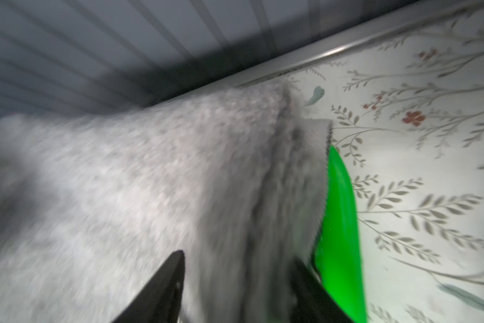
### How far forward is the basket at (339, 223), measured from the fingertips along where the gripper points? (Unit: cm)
That'd be 1.3 centimetres.

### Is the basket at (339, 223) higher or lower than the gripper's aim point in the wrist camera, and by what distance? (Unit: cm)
Roughly 1.2 centimetres up.

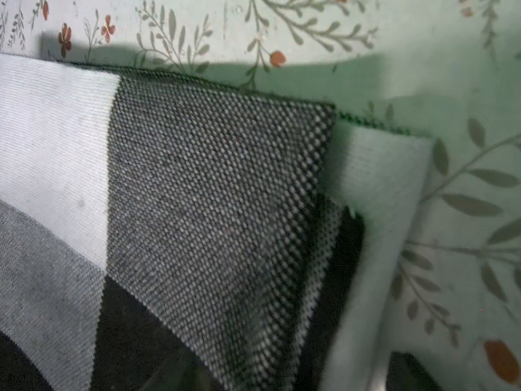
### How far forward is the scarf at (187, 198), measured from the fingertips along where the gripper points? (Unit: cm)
That'd be 3.6 centimetres.

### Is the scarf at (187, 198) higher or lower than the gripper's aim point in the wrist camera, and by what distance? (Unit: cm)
Roughly 2.9 centimetres up.

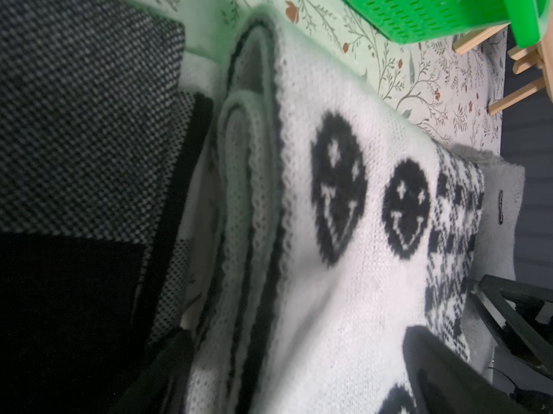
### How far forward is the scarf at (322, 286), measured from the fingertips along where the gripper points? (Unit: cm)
That'd be 1.5 centimetres.

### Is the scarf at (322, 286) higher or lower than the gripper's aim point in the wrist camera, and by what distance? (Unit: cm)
Roughly 1.1 centimetres up.

